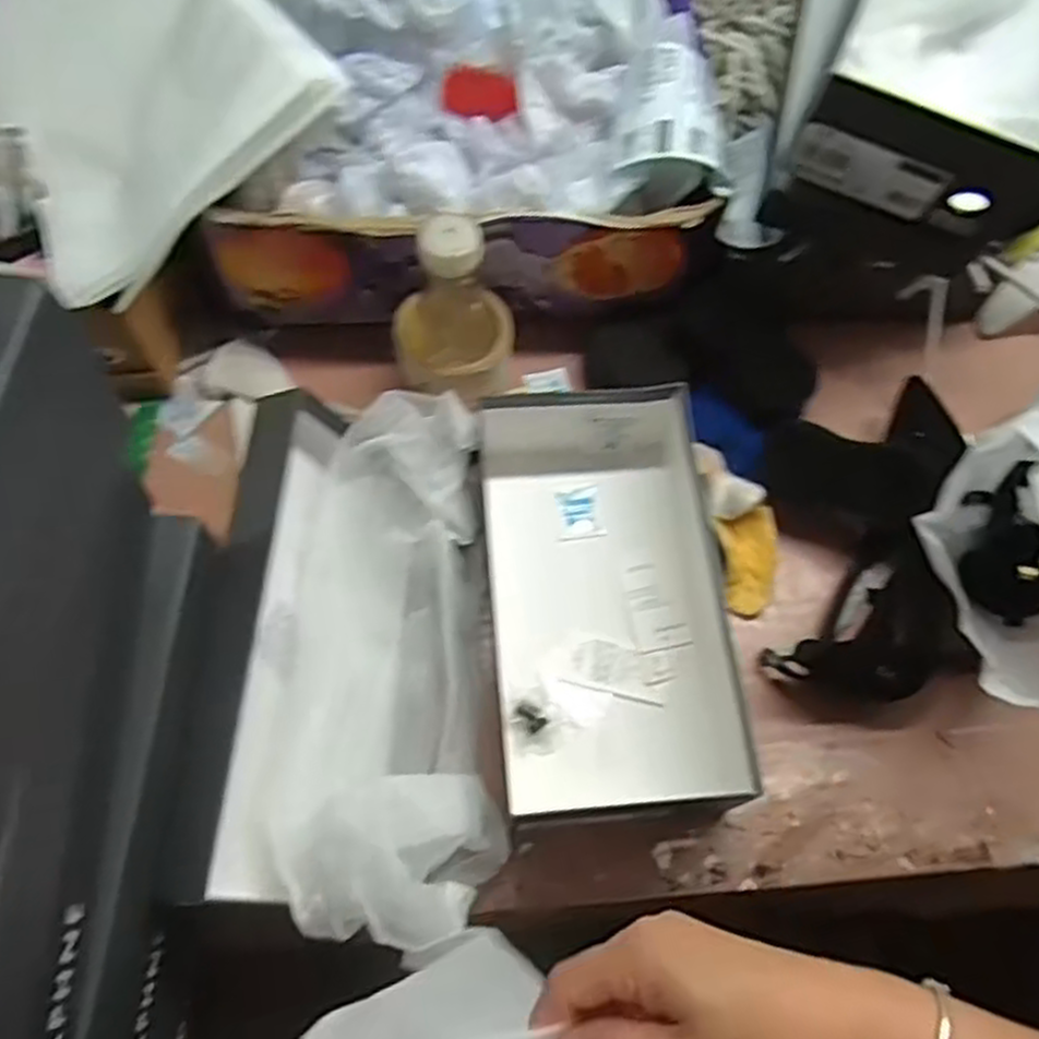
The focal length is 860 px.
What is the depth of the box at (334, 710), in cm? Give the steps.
Opposite edges: (422, 395), (319, 940)
True size ≈ 35.4 cm
Size in the image = √((422 − 319)² + (940 − 395)²) = 555 px
Depth = focal length × true size / size in the image = 860 × 35.4 / 555 = 54.9 cm
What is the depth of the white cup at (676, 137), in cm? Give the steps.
Opposite edges: (669, 40), (668, 207)
True size ≈ 12.7 cm
Size in the image = √((669 − 668)² + (207 − 40)²) = 167 px
Depth = focal length × true size / size in the image = 860 × 12.7 / 167 = 65.4 cm
